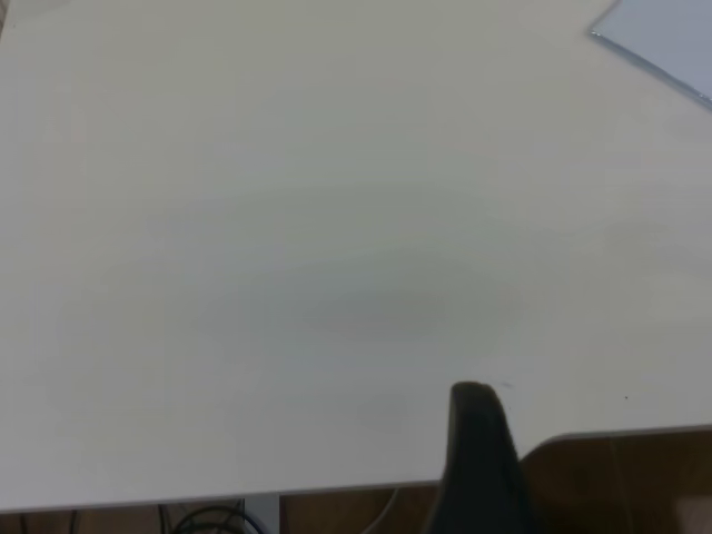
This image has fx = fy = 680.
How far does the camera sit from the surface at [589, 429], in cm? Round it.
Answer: Approximately 46 centimeters
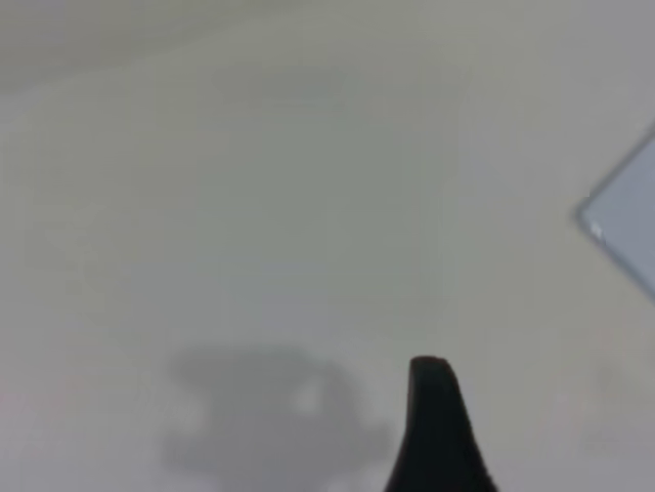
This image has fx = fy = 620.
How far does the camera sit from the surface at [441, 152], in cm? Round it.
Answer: Approximately 53 centimeters
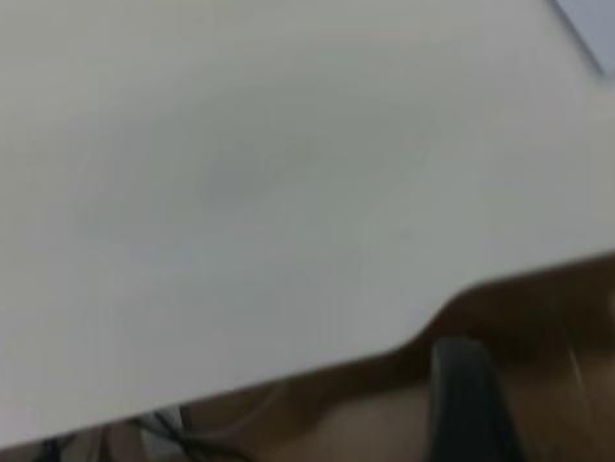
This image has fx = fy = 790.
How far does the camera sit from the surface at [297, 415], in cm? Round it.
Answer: Approximately 125 centimeters
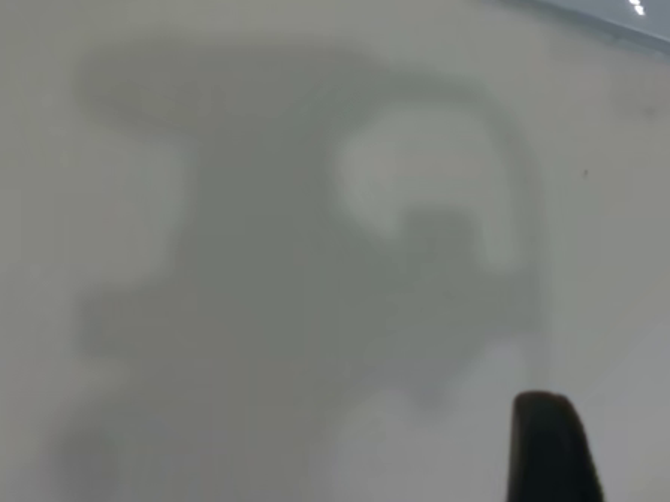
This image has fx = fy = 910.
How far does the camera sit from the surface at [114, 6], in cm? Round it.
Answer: Approximately 31 centimeters
